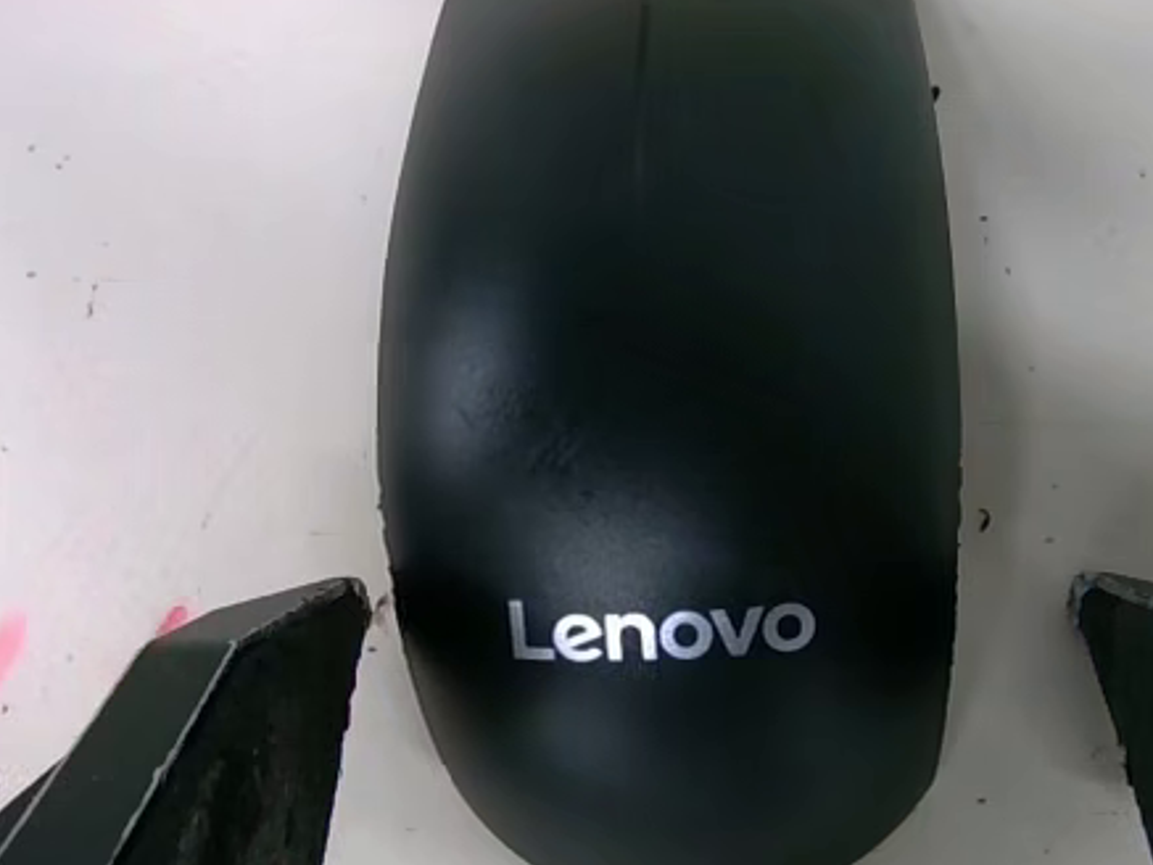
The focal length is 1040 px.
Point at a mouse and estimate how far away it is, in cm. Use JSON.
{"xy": [668, 354], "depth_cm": 9.3}
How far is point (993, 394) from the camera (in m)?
0.111
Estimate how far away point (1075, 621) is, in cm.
10.3
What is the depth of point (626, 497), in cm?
9.1
